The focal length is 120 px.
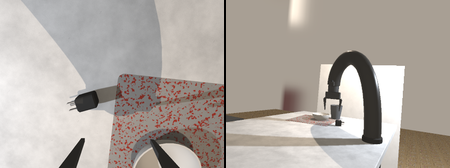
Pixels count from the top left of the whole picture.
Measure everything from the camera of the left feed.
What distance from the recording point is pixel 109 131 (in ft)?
0.817

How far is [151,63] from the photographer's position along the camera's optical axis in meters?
0.225

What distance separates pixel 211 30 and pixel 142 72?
0.136 m

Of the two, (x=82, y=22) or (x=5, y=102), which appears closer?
(x=82, y=22)

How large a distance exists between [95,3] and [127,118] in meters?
0.214

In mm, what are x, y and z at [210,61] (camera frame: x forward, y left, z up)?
(224, -178, 40)

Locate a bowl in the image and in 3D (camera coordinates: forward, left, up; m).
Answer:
[172, 151], at (0.251, -0.122, -0.136)

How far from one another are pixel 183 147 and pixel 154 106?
79 mm

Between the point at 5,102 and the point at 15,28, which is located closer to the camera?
the point at 15,28

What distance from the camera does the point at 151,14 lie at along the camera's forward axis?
21.0 centimetres

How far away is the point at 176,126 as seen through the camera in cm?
24.6

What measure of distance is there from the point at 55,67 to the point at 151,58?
176mm

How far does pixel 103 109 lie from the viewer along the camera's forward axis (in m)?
0.241

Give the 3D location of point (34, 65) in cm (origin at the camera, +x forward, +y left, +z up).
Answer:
(22.6, 14.1, 3.3)

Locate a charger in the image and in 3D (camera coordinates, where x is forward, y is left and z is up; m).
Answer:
[85,102], at (0.203, 0.043, -0.029)

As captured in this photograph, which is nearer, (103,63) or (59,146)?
(103,63)

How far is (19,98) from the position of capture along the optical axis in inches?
9.36

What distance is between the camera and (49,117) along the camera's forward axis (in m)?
0.244

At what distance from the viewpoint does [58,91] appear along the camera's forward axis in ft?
0.770
